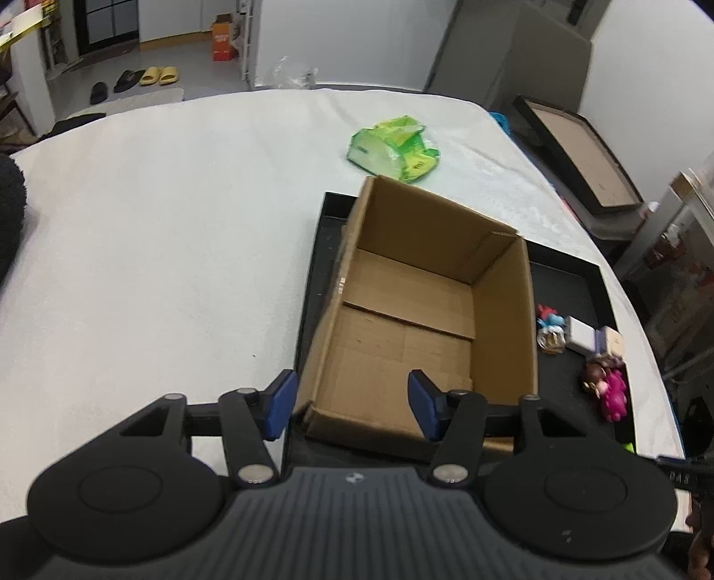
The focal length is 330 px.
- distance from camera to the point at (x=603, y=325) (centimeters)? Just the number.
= 36.5
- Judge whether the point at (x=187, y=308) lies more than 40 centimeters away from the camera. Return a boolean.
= false
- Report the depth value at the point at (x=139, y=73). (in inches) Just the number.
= 48.8
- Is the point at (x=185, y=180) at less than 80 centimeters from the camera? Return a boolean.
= true
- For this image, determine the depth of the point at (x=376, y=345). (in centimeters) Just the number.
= 28.8
